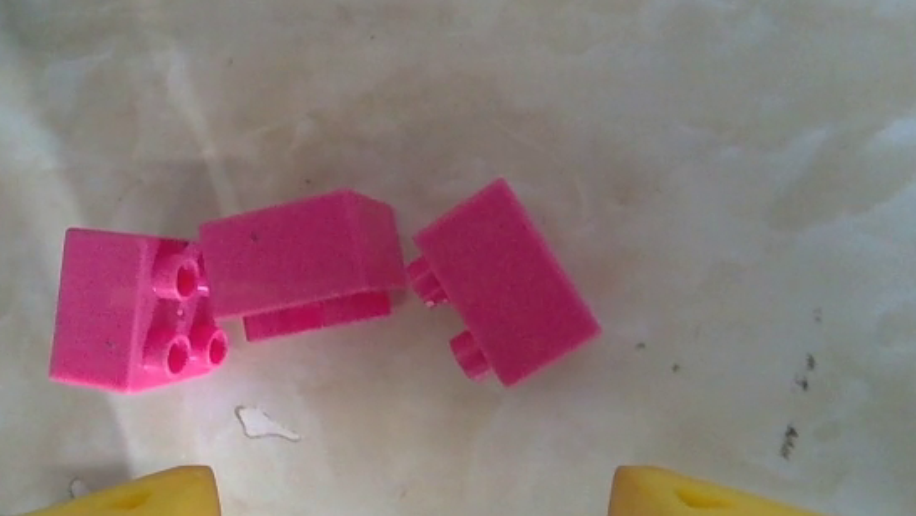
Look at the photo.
Should the gripper be moved down or up in the picture so that it moves away from the pink lego at pixel x=486, y=262?
=> down
Horizontally in the photo, is the path from the pink lego at pixel x=486, y=262 to the magenta brick at pixel x=315, y=262 to the right or to the left?
=> left
